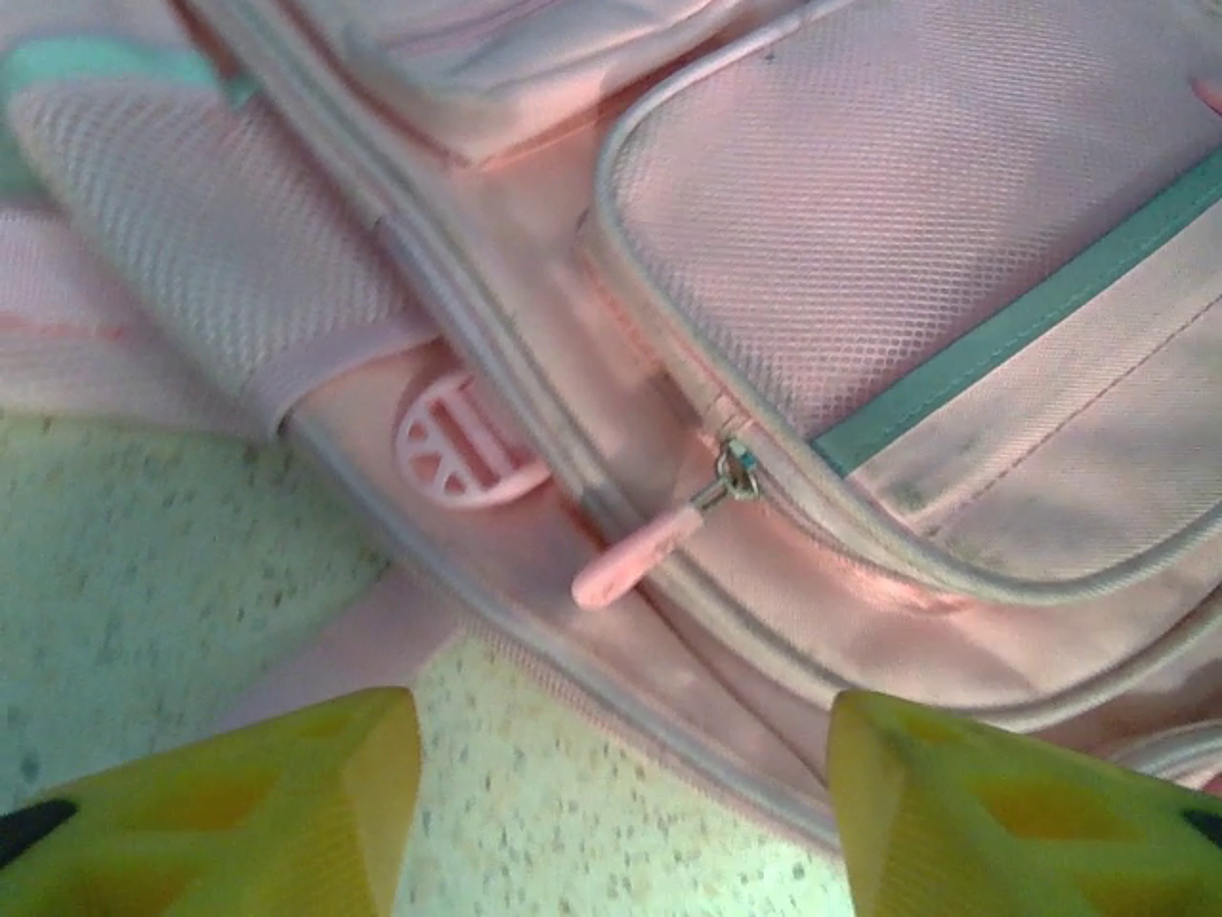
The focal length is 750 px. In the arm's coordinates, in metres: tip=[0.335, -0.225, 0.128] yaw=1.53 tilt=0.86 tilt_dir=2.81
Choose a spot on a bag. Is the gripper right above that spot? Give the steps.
Bag: pixel (760, 348)
Spot straight below the gripper: (484, 725)
Gap right in the picture ≈ 0.037 m
Gap up in the picture ≈ 0.073 m
Picture right, in the arm's axes = (cos(yaw), sin(yaw)) = (cos(1.53), sin(1.53)) = (0.041, 0.999)
Picture up, in the arm's axes = (-sin(yaw), cos(yaw)) = (-0.999, 0.041)
Move = gap right × picture right + gap up × picture up = 0.037 × (0.041, 0.999) + 0.073 × (-0.999, 0.041) = (-0.071, 0.040) m
New position = tip + move = (0.335, -0.225) + (-0.071, 0.040) = (0.264, -0.185) m
Distance to move = √((-0.071)² + 0.040²) = 0.081 m
Lined up (within 0.02 m)? 0.081 ≥ 0.02, so no
